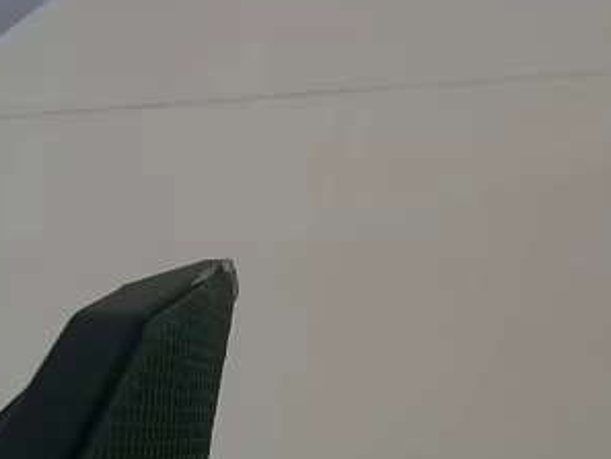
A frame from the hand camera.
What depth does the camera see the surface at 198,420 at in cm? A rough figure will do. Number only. 9
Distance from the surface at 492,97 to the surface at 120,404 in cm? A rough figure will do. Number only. 25
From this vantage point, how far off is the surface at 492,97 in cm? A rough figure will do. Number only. 30
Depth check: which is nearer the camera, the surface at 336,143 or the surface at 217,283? surface at 217,283
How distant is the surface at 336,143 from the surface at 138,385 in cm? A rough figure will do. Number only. 23
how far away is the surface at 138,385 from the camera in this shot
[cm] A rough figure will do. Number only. 7
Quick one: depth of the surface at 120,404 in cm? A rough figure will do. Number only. 7
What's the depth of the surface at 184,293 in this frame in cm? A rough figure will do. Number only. 9
